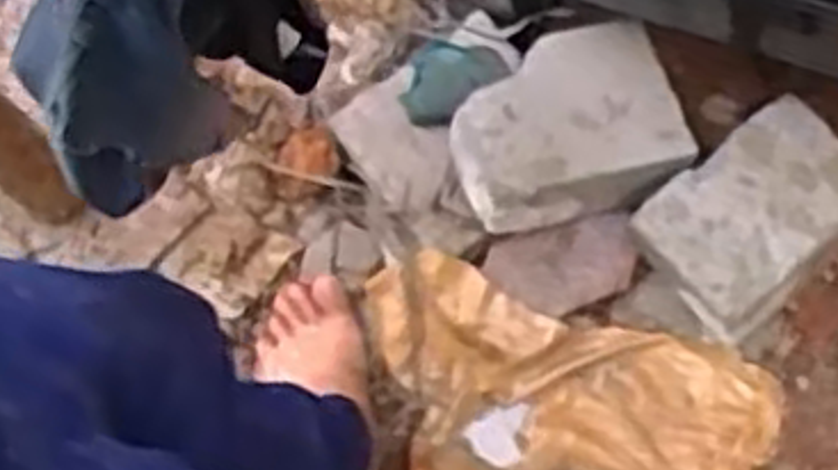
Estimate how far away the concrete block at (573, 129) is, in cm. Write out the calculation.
Opposite edges: (458, 182), (672, 87)
Physical size ≈ 22.1 cm
Apparent size = √((672 - 458)² + (182 - 87)²) = 234 px
Focal length ≈ 1390 px
Depth = focal length × physical size / apparent size = 1390 × 22.1 / 234 = 131.3 cm
